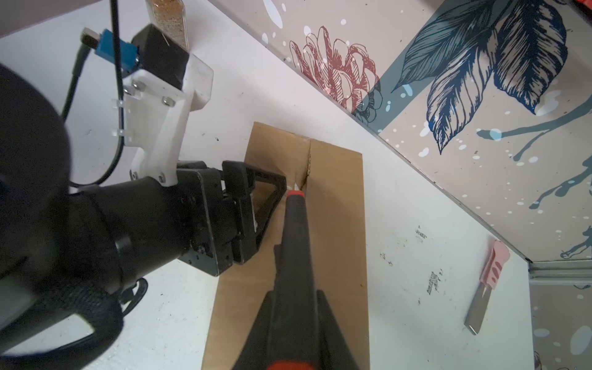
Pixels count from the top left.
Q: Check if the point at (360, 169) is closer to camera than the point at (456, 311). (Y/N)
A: Y
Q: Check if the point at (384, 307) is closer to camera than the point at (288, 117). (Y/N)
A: Y
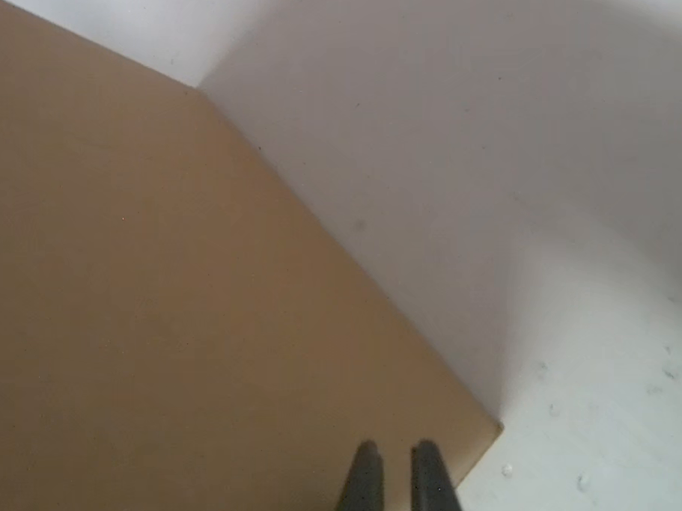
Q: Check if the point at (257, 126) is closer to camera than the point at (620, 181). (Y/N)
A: N
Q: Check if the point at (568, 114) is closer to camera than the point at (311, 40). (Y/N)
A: Y
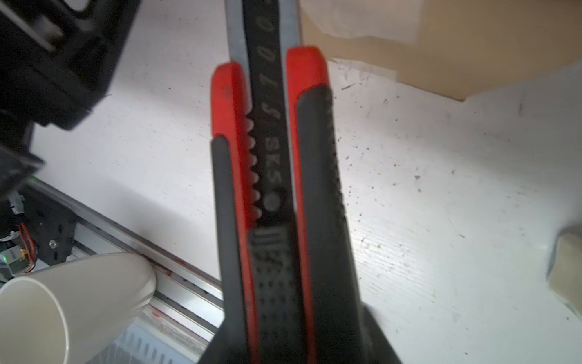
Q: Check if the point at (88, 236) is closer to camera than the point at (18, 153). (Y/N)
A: N
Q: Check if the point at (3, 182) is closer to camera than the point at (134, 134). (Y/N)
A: Y
